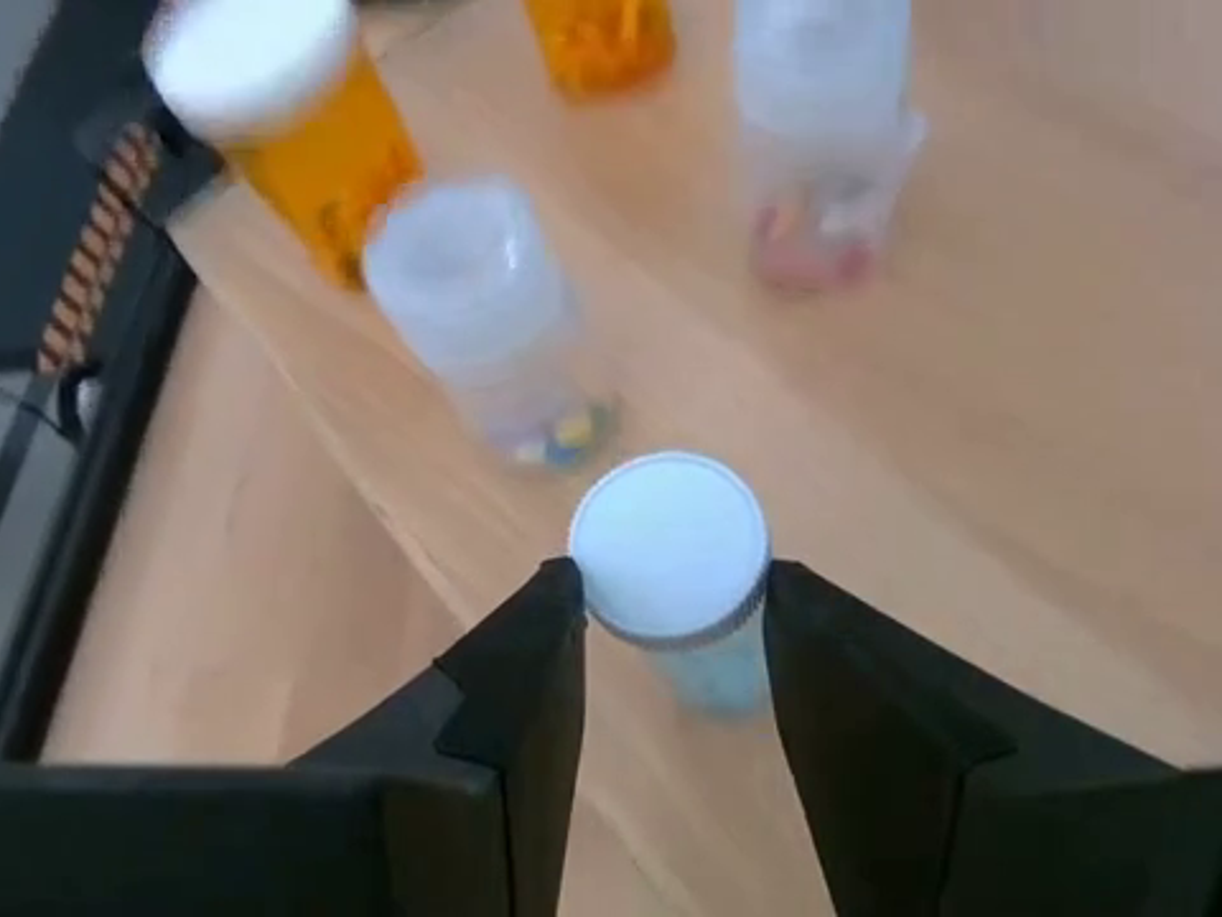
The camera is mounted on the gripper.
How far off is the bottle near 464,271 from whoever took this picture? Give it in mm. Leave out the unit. 138
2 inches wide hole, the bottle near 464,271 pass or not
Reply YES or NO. YES
